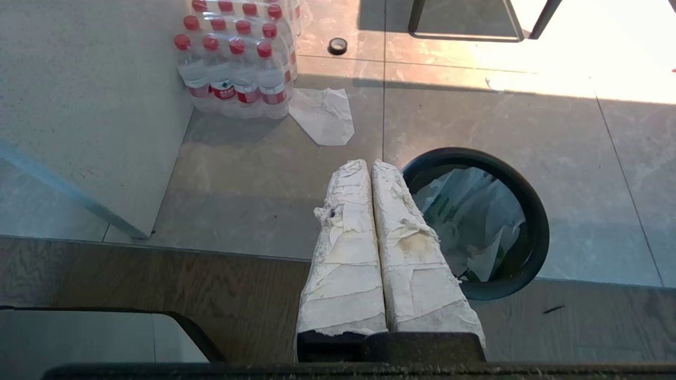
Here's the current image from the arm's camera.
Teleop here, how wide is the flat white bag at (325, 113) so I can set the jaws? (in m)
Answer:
About 0.160 m.
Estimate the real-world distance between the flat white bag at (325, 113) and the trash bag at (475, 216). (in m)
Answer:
About 0.535 m.
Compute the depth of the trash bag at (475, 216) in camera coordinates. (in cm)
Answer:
About 54.0 cm.
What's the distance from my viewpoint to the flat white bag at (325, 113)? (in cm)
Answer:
About 93.5 cm.
